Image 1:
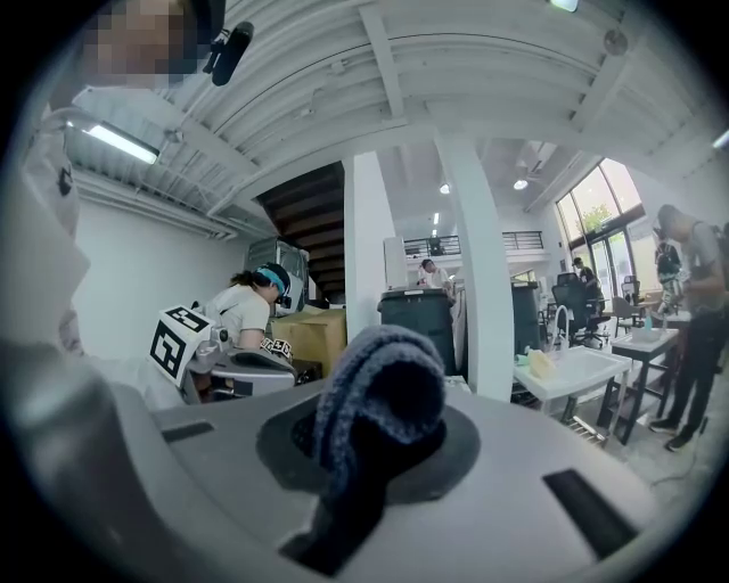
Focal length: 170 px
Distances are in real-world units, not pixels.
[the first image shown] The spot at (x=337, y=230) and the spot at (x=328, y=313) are 1.46 m apart.
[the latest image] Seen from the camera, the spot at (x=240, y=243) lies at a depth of 3.01 m.
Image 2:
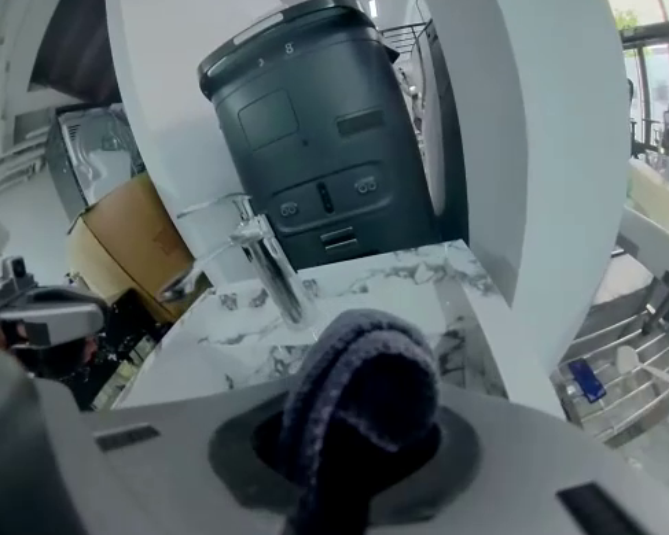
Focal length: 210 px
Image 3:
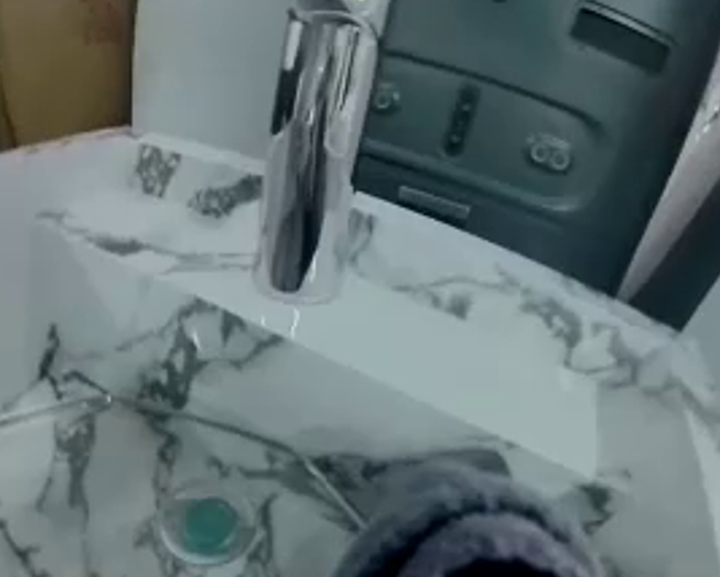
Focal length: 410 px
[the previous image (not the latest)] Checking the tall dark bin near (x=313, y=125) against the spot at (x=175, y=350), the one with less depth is the spot at (x=175, y=350).
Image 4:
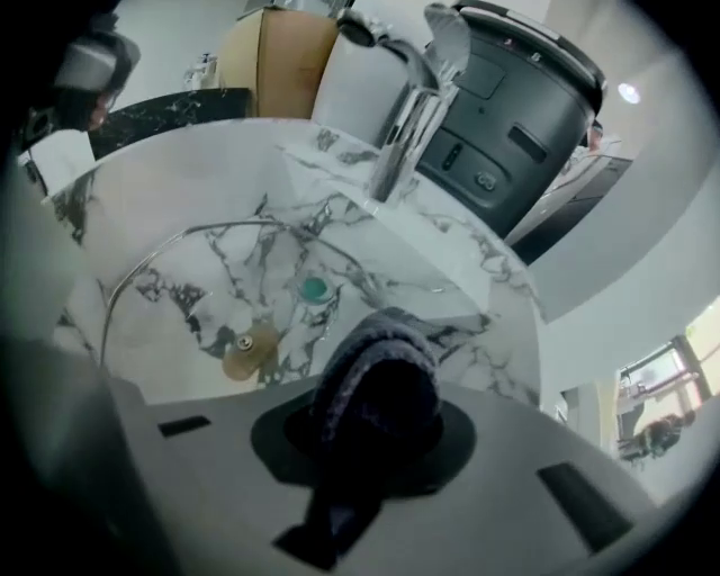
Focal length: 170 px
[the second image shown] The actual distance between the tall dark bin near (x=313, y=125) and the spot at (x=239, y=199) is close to 0.39 m.
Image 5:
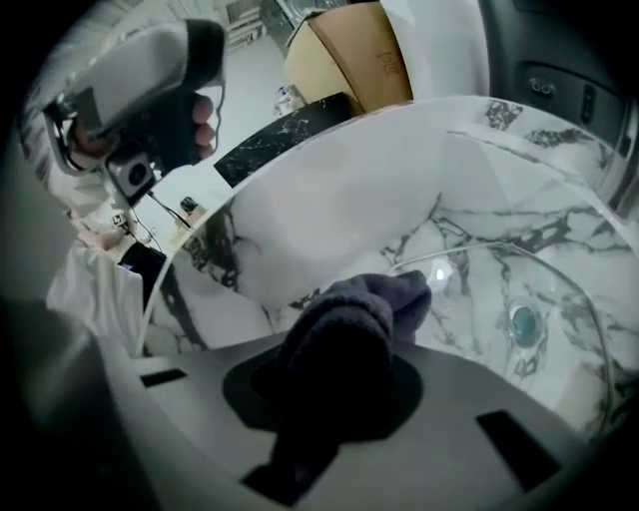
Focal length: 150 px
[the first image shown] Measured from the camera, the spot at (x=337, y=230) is 2.39 m away.
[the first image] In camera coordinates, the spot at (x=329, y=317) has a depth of 1.22 m.
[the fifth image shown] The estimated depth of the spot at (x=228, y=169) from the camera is 0.42 m.
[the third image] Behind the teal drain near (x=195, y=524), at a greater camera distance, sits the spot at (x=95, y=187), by 0.08 m.
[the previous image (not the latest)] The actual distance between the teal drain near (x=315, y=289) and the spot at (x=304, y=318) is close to 0.05 m.
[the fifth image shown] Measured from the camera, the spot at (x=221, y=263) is 0.14 m away.
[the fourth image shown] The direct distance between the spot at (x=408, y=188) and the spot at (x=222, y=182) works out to 0.28 m.
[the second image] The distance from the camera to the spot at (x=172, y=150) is 0.52 m.
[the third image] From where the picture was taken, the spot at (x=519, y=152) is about 0.49 m away.
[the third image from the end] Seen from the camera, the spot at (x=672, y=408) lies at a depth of 0.14 m.
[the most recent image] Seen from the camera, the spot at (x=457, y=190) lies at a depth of 0.15 m.
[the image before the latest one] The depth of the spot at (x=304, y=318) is 0.21 m.
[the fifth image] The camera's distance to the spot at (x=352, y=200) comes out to 0.15 m.
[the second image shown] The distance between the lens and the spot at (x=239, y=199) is 0.20 m.
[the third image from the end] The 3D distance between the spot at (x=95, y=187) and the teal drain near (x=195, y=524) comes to 0.25 m.
